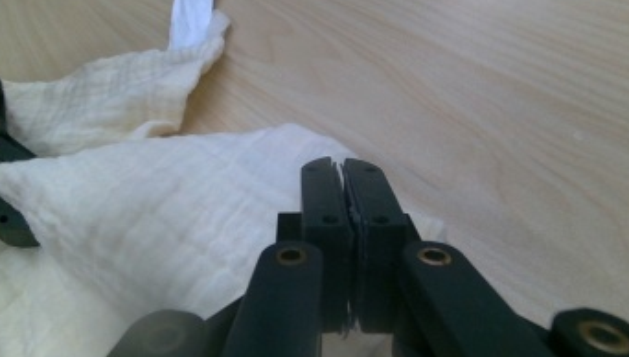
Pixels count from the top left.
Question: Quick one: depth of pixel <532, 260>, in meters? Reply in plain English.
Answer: The range from the camera to pixel <532, 260> is 0.12m.

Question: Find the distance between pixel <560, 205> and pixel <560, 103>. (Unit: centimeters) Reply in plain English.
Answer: The direct distance between pixel <560, 205> and pixel <560, 103> works out to 4cm.

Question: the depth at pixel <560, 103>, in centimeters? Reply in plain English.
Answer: Measured from the camera, pixel <560, 103> is 15cm away.

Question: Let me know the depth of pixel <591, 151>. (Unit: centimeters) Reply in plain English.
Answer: The distance between the lens and pixel <591, 151> is 14cm.

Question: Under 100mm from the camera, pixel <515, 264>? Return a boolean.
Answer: false

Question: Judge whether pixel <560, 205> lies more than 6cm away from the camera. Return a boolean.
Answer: true

